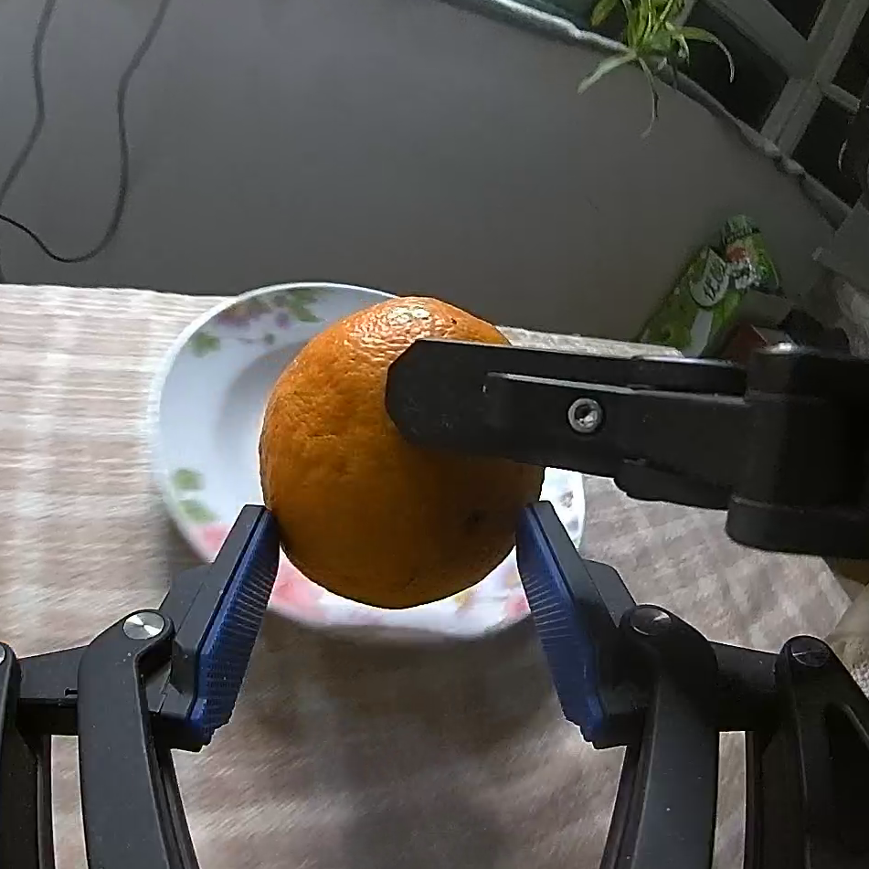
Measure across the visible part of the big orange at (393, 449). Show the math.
Actual size ≈ 6.5 cm
Edge pixels: (356, 313), (435, 599)
Size in pixels = sqrt((435 - 356)^2 + (599 - 313)^2) = 297 px
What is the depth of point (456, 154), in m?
0.580
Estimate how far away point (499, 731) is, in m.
0.171
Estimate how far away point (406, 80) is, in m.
0.503
